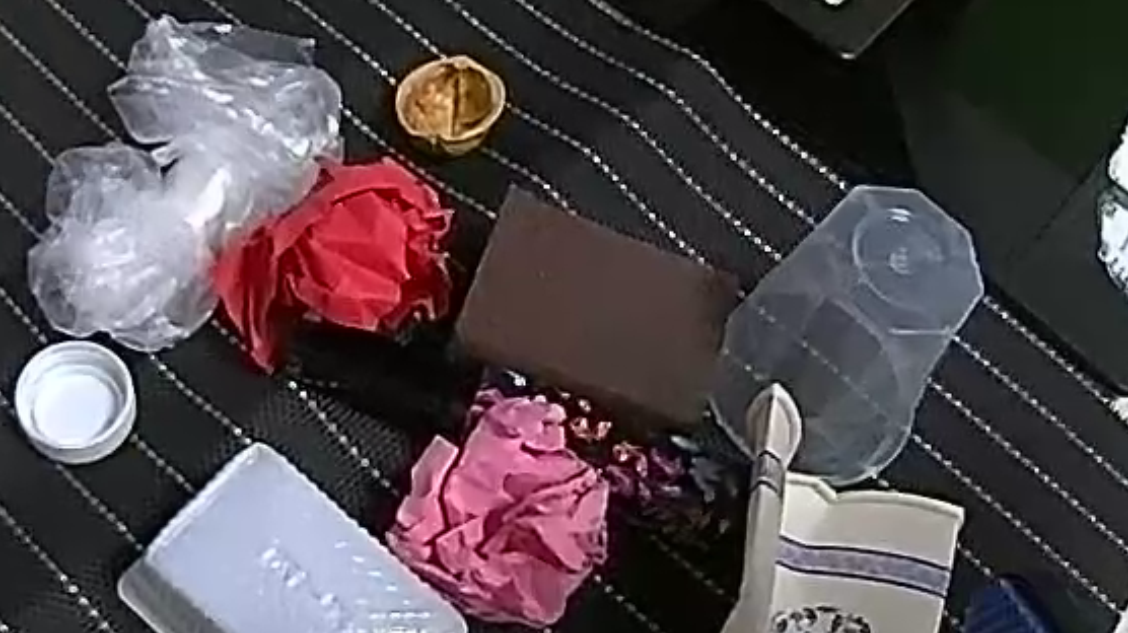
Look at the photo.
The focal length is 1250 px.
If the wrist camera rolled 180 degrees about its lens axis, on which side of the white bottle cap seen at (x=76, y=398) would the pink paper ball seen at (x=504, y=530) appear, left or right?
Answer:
left
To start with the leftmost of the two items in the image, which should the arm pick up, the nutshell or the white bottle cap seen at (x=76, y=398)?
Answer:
the white bottle cap
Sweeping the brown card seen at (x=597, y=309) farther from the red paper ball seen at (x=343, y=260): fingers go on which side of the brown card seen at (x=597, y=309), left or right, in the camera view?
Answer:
left
